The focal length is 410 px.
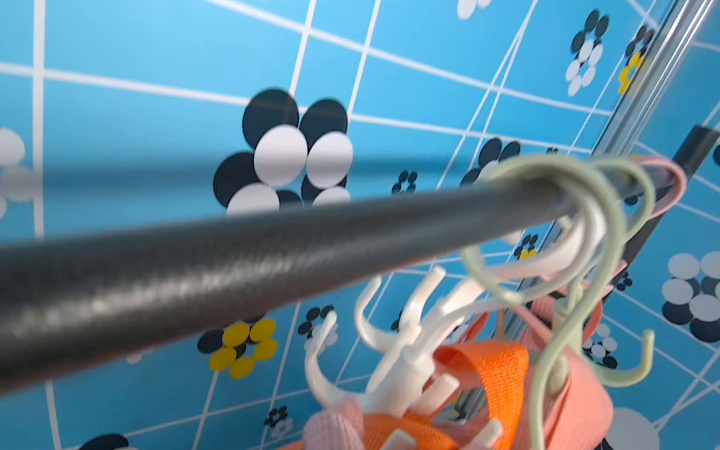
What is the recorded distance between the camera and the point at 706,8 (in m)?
0.634

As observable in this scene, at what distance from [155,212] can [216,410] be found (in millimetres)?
281

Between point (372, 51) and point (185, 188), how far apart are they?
0.204 meters

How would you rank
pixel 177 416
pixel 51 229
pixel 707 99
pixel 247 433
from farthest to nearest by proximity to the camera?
pixel 707 99
pixel 247 433
pixel 177 416
pixel 51 229

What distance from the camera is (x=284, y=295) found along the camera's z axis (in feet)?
0.221

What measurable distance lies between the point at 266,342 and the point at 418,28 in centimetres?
36.1

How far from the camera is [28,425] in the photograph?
330mm

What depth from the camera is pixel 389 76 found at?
410 millimetres

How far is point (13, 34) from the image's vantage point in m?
0.218

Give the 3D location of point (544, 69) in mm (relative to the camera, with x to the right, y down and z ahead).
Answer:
(218, -176, 548)

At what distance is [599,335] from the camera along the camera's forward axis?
75.8cm

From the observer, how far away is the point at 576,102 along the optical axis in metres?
0.627

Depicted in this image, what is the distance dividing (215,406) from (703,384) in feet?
2.275

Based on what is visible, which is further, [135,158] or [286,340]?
[286,340]

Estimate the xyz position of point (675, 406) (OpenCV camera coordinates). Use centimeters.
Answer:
(46.9, 26.2, 68.4)

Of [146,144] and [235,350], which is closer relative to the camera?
[146,144]

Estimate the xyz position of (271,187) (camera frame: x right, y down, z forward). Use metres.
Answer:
(-0.086, -0.034, 0.386)

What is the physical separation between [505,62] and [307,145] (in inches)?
10.19

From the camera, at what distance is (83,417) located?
365 millimetres

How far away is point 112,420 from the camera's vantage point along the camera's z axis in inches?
15.32

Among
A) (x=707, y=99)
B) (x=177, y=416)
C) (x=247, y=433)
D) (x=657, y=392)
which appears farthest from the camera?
(x=657, y=392)
